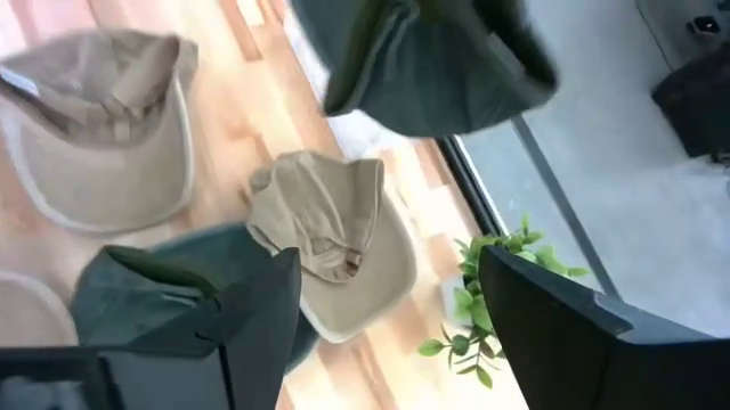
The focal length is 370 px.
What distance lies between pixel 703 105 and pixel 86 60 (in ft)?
9.249

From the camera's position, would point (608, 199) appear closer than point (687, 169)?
Yes

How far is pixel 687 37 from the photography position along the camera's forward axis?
258.8 cm

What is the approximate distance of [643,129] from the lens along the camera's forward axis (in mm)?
2203

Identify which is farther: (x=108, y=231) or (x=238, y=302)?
(x=108, y=231)

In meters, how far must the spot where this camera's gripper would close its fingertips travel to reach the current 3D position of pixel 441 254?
0.403

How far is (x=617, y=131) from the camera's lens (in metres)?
2.121

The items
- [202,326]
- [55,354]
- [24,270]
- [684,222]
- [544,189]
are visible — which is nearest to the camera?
[55,354]

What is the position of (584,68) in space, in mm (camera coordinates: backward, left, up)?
(-2164, -1309, 808)

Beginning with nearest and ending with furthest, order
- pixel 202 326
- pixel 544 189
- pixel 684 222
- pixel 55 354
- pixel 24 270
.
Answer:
1. pixel 55 354
2. pixel 202 326
3. pixel 24 270
4. pixel 544 189
5. pixel 684 222

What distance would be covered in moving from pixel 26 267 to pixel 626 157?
2.545 metres

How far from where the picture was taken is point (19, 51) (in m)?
0.392

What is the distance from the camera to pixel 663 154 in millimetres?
2204

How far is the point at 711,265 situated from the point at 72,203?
2872 mm

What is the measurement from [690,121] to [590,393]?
113.34 inches

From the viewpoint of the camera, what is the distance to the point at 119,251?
1.075ft

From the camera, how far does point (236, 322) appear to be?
6.4cm

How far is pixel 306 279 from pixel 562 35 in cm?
243.9

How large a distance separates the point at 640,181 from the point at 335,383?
2340 millimetres

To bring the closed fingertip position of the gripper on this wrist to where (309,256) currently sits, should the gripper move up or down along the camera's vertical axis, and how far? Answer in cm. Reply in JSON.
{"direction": "down", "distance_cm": 3.9}

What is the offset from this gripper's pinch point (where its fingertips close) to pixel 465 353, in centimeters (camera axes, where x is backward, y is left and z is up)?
(-27.8, -9.8, -13.8)

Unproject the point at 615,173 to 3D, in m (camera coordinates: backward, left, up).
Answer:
(-2.026, -1.395, 0.176)

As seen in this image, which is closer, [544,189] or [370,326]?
[370,326]

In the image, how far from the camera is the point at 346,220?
0.452m

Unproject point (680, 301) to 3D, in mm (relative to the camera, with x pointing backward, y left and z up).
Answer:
(-1930, -1675, -506)

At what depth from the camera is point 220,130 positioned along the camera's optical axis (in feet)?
1.452

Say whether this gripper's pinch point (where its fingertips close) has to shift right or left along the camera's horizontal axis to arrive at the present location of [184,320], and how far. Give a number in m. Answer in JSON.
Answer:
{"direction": "left", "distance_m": 0.042}
